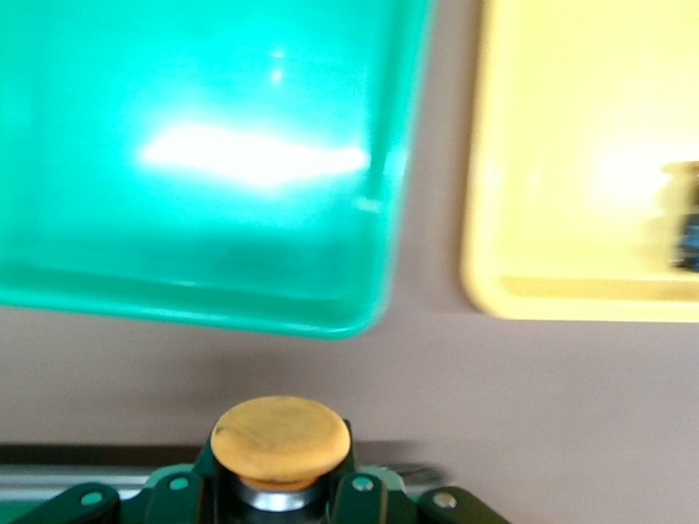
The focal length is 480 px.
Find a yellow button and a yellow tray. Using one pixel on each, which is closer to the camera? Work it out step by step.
Yellow button: at (279, 440), depth ≈ 12.4 cm
Yellow tray: at (591, 139), depth ≈ 32.5 cm
Comparison: 12.4 < 32.5
Answer: yellow button
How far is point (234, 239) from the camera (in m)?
0.307
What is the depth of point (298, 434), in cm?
12.6
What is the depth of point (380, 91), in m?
0.302
